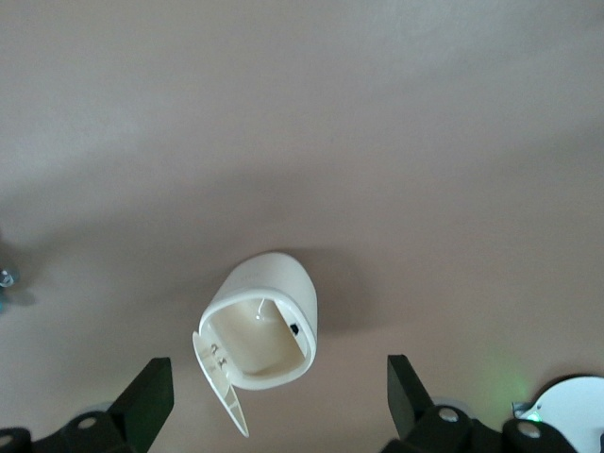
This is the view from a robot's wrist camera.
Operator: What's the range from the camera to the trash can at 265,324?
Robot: 552 mm
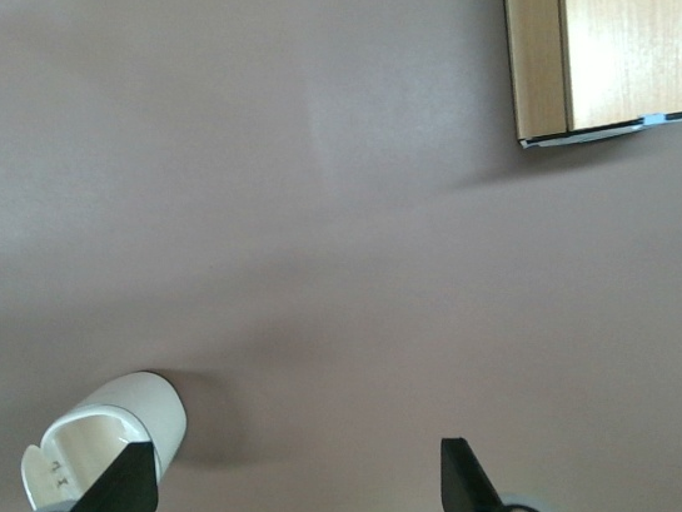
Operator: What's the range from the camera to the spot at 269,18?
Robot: 594 mm
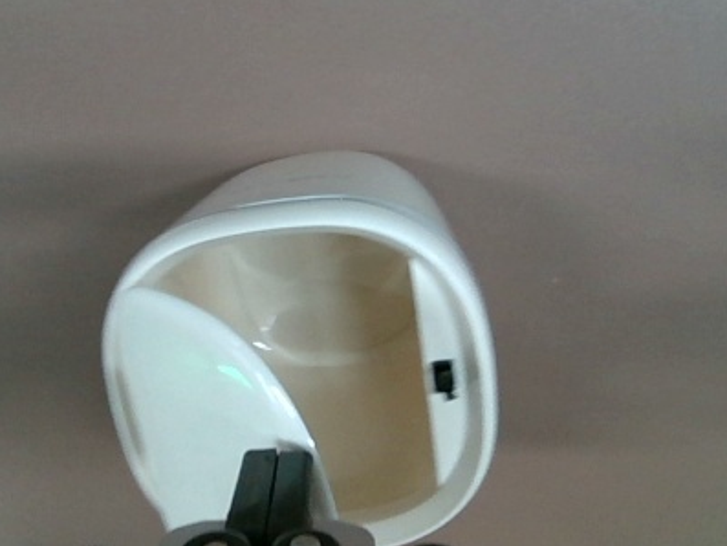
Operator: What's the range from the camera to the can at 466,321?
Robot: 226 mm
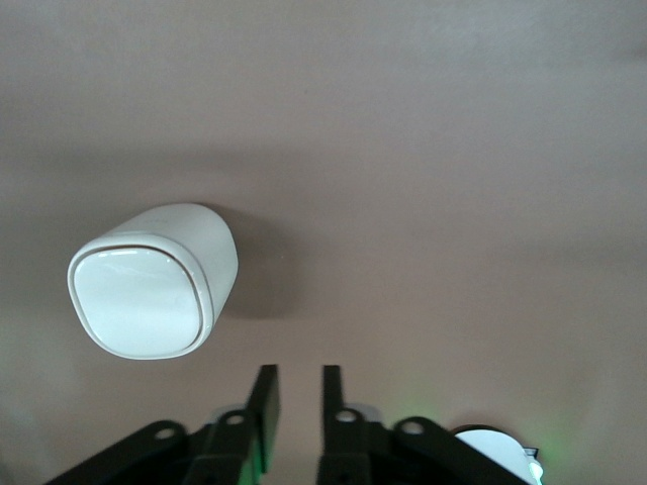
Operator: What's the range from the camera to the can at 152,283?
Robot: 349 mm
